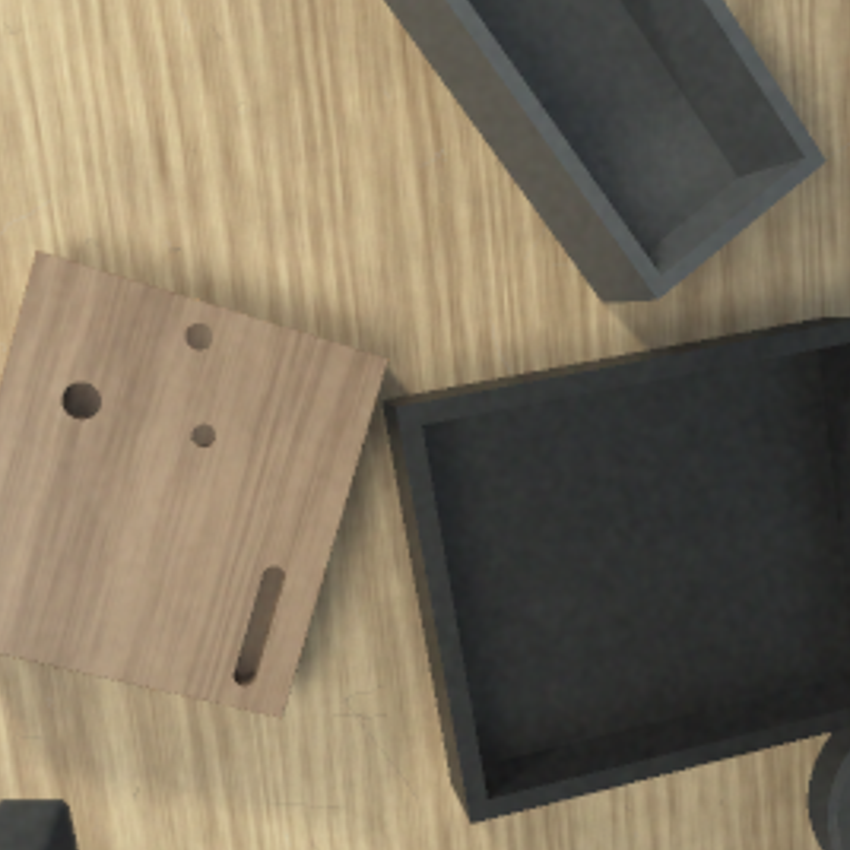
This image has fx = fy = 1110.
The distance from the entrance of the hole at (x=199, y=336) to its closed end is 0.005 meters.
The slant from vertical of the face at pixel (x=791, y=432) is 90 deg.
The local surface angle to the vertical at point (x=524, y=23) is 90 deg.
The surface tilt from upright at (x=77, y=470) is 90 deg.
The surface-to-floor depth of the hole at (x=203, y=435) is 0.006 meters.
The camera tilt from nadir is 11 deg.
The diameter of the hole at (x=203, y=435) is 0.008 meters.
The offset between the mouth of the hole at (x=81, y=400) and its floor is 0.014 meters.
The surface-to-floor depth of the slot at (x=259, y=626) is 0.013 meters.
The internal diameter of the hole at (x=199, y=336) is 0.009 meters.
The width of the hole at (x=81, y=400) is 0.013 meters.
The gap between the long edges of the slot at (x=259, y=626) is 0.008 meters.
